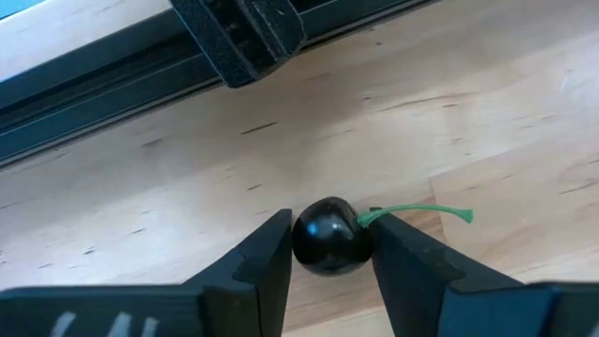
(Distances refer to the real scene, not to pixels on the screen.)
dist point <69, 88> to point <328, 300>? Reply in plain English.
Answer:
From point <69, 88> to point <328, 300> it is 11.1 cm.
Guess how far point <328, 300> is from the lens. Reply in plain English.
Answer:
Looking through the camera, point <328, 300> is about 11.9 cm away.
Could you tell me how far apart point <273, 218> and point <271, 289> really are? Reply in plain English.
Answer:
The vector from point <273, 218> to point <271, 289> has a length of 3.0 cm.
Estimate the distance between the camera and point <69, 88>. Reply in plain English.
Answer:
The distance from the camera to point <69, 88> is 8.9 cm.
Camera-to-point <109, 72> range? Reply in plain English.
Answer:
From where the picture was taken, point <109, 72> is about 8.7 cm away.
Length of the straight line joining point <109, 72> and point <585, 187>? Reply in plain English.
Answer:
Between point <109, 72> and point <585, 187>, the distance is 15.7 cm.
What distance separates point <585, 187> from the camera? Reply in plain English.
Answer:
The camera sees point <585, 187> at a depth of 10.3 cm.
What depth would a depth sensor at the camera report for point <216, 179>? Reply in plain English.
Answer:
Point <216, 179> sits 11.1 cm from the camera.
